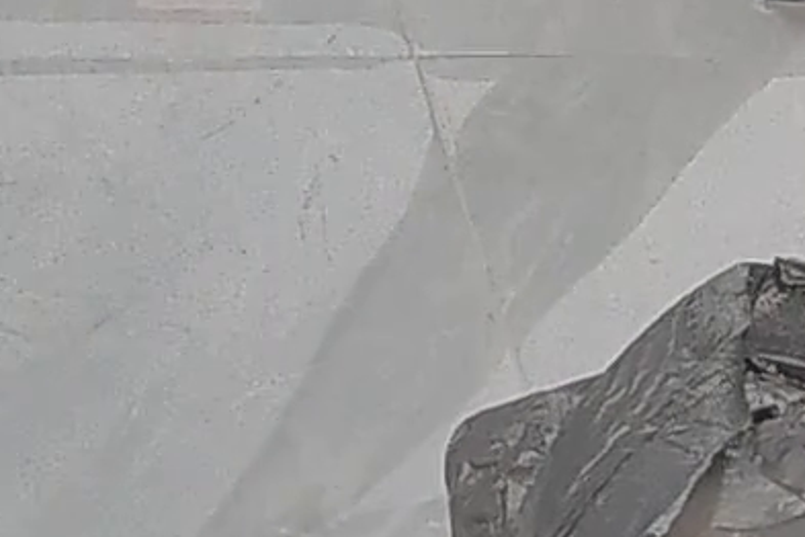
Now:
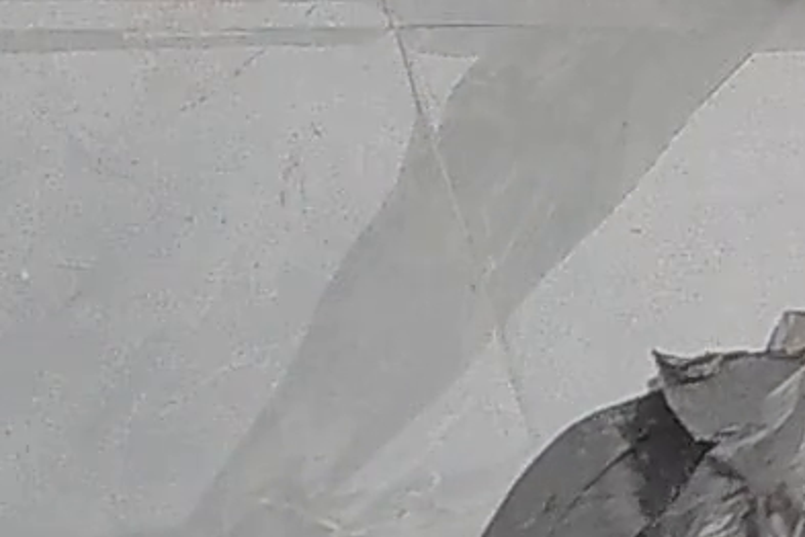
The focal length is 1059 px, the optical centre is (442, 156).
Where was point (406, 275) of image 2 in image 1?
[425, 305]
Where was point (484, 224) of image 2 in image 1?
[503, 254]
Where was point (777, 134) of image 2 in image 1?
[793, 163]
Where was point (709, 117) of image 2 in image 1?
[726, 147]
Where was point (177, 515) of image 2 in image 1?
out of view
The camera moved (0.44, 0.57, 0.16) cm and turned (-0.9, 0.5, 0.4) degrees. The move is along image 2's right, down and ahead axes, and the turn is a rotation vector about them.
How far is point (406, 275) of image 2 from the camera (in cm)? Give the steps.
In image 1: (425, 305)
Lens distortion: small
With the camera's turn undone = (425, 305) rotated by (0.9, -0.5, -0.4) degrees = (417, 288)
Disparity in y = 288 - 275 = 13 px
Pixels from centre = 288 - 156 = 132 px
Depth = (focal length * move down - pixels from centre * move ahead) / disparity = (1059 * 0.57 - 132 * 0.16) / 13 = (603.63 - 21.12) / 13 = 582.51 / 13 = 44.8 cm
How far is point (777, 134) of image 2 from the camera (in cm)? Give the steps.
In image 1: (793, 163)
Lens distortion: too large to triangulate
Depth by eye ≈ 60.4 cm
